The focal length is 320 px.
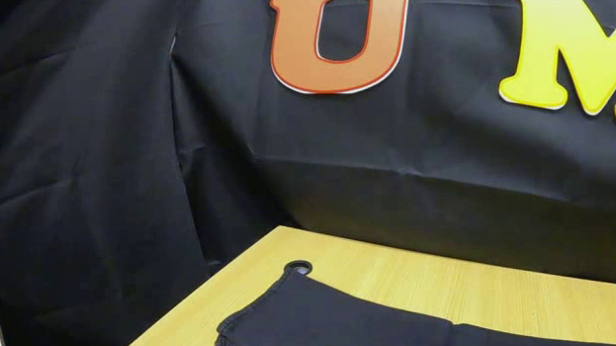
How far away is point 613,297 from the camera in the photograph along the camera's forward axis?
1.098ft

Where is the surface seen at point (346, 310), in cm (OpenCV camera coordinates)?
(4.9, 22.7, 41.9)

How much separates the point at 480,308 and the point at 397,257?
20.4 centimetres

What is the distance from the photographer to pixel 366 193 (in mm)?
594

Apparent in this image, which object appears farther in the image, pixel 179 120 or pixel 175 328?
pixel 179 120

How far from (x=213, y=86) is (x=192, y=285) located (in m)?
0.617

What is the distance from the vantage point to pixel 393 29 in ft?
1.626

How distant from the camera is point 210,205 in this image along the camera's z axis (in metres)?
0.839

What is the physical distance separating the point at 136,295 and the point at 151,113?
1.806 feet

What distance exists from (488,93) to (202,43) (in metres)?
0.658

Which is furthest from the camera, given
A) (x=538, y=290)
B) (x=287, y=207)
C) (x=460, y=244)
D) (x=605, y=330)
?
(x=287, y=207)

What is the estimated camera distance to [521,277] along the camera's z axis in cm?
45.5

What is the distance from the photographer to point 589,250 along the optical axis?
39.1 centimetres

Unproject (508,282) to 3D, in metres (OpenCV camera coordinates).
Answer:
(0.354, 0.214, 0.447)

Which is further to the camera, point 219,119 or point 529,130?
point 219,119

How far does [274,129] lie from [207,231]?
15.89 inches

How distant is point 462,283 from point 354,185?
28.9 cm

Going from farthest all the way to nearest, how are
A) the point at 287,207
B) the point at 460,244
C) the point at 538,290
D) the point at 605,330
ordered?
the point at 287,207, the point at 460,244, the point at 538,290, the point at 605,330

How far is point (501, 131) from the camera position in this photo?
439mm

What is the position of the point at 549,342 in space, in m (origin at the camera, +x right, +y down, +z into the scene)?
(0.317, 0.253, 0.273)

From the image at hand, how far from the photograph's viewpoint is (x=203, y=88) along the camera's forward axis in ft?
2.433

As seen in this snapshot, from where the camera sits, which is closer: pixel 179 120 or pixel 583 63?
pixel 583 63

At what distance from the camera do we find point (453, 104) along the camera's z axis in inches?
18.63
